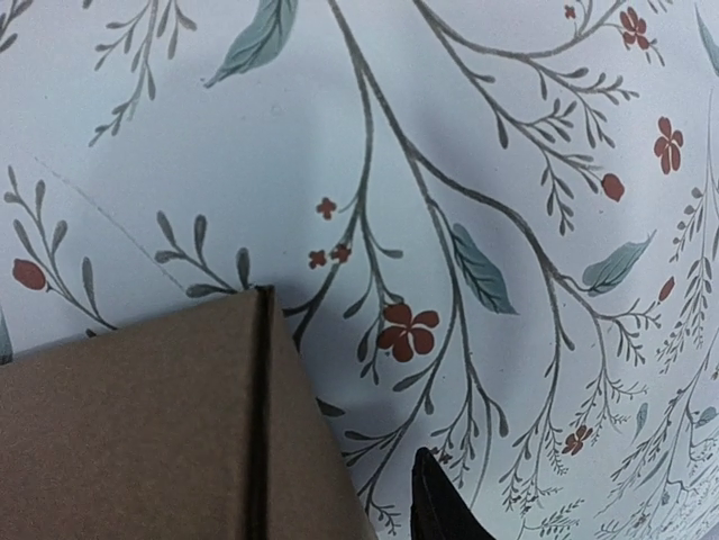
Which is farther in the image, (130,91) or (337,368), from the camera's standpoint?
(337,368)

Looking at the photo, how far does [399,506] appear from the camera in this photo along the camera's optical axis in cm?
10.8

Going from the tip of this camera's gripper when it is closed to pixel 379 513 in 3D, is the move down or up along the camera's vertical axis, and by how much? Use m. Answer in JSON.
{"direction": "down", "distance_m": 0.027}

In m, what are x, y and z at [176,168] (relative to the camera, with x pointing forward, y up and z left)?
(0.067, 0.019, 0.036)

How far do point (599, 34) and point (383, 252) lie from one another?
80 millimetres

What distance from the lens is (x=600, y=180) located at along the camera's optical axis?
0.084 meters

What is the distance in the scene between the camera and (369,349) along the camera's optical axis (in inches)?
3.41

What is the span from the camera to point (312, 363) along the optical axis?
0.280 feet

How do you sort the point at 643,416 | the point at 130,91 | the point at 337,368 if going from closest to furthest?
the point at 130,91 < the point at 337,368 < the point at 643,416

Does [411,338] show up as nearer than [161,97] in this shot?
No

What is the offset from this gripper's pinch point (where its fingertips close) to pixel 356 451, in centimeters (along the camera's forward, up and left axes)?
(0.3, 0.3, 0.3)

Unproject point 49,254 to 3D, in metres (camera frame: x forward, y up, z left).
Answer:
(0.066, 0.003, 0.070)

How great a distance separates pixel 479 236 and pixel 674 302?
9.0cm

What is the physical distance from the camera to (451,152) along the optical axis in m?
0.076

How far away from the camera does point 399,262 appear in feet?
0.267

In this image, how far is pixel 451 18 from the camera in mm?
67

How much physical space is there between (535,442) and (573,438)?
1.9 centimetres

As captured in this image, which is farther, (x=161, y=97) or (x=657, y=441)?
(x=657, y=441)

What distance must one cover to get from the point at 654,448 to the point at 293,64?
0.214 m

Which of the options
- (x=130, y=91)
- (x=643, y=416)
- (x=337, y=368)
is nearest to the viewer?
(x=130, y=91)

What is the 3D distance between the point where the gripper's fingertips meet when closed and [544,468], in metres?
0.073

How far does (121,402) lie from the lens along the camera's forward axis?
5.3 cm

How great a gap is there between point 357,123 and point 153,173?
0.042 m

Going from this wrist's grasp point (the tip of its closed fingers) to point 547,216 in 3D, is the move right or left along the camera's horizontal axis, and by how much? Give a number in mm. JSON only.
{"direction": "right", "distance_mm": 44}

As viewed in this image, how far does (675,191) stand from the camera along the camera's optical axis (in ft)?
0.297

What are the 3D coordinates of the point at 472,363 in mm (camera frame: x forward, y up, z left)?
(93, -25, -28)

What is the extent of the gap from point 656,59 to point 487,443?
0.126 metres
